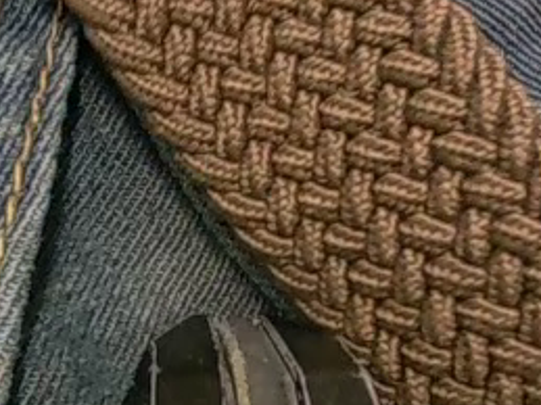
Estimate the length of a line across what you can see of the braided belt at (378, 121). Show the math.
True size ≈ 3.3 cm
Opposite edges: (233, 228), (487, 42)
Apparent size = √((487 − 233)² + (228 − 42)²) = 315 px
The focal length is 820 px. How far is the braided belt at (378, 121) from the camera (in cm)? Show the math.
Depth = focal length × true size / apparent size = 820 × 3.3 / 315 = 8.6 cm
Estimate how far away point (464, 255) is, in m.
0.09
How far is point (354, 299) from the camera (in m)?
0.09
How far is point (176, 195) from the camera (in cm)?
9.5
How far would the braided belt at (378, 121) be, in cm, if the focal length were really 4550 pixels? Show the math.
Depth = focal length × true size / apparent size = 4550 × 3.3 / 315 = 47.7 cm
